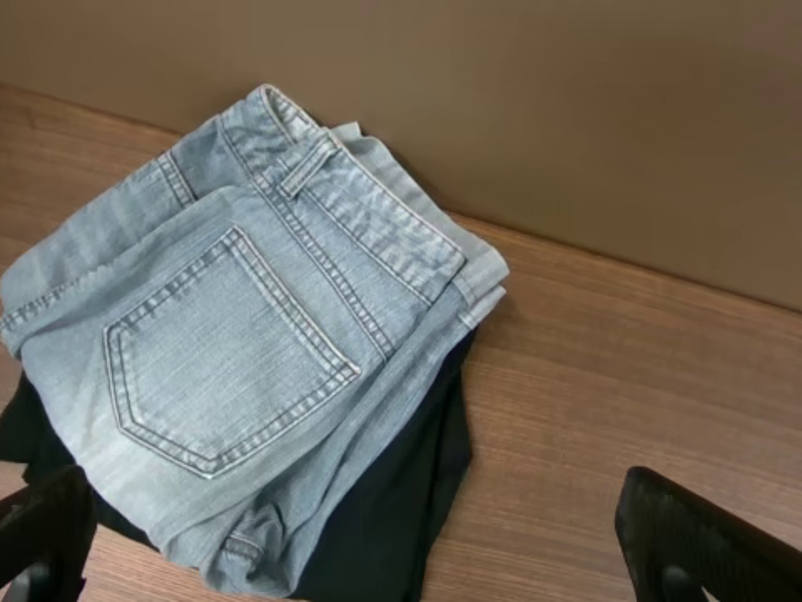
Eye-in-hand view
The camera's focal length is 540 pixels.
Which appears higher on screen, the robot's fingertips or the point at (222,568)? the robot's fingertips
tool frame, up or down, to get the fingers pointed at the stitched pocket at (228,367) down
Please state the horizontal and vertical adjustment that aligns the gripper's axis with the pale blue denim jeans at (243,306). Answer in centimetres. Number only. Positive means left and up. [7.5, -8.4]
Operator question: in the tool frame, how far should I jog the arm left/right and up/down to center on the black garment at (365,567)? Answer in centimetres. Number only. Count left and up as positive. [-0.3, -21.7]
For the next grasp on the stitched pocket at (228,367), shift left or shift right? left
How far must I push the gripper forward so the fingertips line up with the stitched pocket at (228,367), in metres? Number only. 0.213
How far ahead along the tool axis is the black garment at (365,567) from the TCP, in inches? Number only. 6.0
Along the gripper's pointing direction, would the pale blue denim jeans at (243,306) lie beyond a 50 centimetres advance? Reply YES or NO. NO
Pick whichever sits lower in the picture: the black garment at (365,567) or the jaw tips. the black garment at (365,567)
